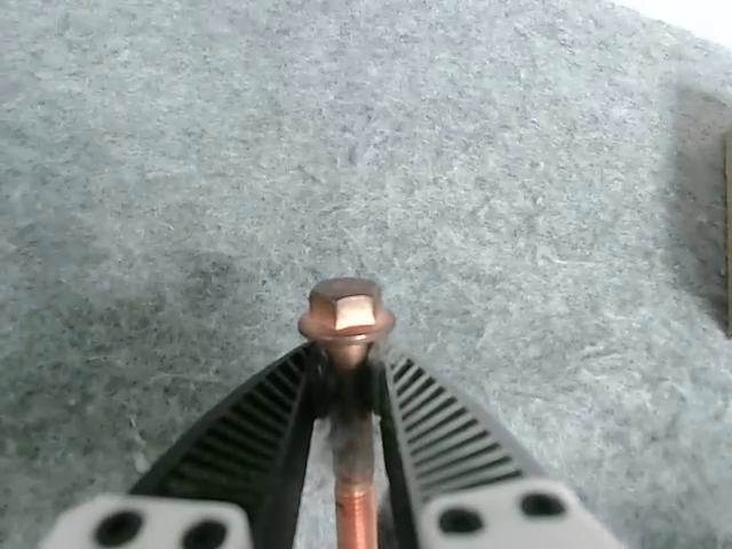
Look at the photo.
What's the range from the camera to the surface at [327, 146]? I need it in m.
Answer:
Around 0.248 meters.
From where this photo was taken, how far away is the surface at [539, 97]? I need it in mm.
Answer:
Around 295 millimeters.
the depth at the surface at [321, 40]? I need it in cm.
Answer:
Around 28.5 centimeters.
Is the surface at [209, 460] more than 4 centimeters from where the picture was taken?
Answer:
Yep.
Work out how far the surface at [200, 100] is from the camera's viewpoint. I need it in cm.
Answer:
Around 24.9 centimeters.
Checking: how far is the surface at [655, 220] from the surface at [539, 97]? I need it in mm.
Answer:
Around 93 millimeters.
